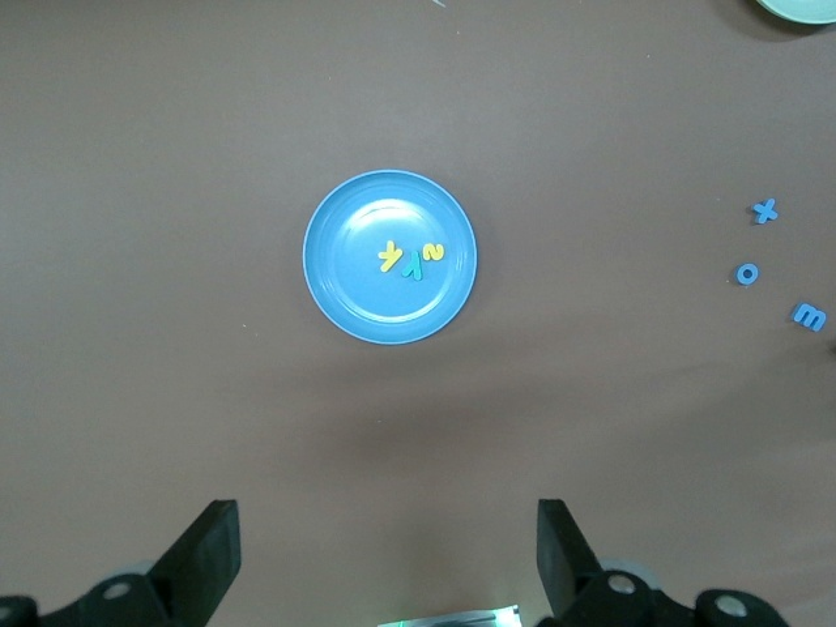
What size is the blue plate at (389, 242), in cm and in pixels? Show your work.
Physical size ≈ 19.9 cm
Edge pixels: (389, 170), (389, 344)
Size in the image = 344 - 170 = 174 px
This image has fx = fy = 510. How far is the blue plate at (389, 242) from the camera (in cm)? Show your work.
Distance from the camera = focal length · physical size / size in the image = 510 · 19.9 / 174 = 58.3 cm
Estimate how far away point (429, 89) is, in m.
0.567
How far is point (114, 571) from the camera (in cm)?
67.1
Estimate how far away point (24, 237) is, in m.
0.593
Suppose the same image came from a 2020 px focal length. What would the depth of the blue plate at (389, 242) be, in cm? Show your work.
Distance from the camera = focal length · physical size / size in the image = 2020 · 19.9 / 174 = 231.0 cm
